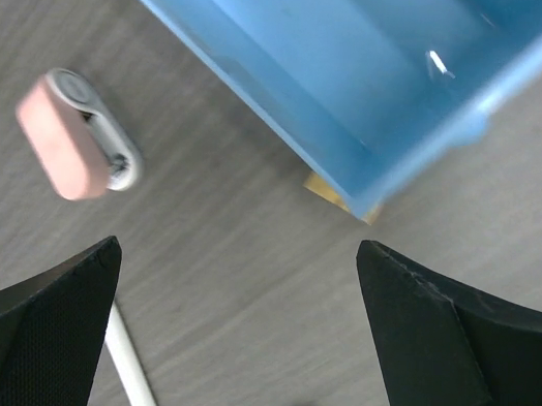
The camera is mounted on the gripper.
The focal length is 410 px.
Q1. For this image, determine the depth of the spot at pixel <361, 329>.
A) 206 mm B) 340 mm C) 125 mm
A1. A) 206 mm

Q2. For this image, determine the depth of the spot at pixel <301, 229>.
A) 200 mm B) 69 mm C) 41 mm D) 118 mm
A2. A) 200 mm

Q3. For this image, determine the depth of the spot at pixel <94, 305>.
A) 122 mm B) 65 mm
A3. A) 122 mm

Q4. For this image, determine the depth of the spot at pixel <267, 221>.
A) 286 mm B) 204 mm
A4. B) 204 mm

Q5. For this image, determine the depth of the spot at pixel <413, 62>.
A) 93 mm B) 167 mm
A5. B) 167 mm

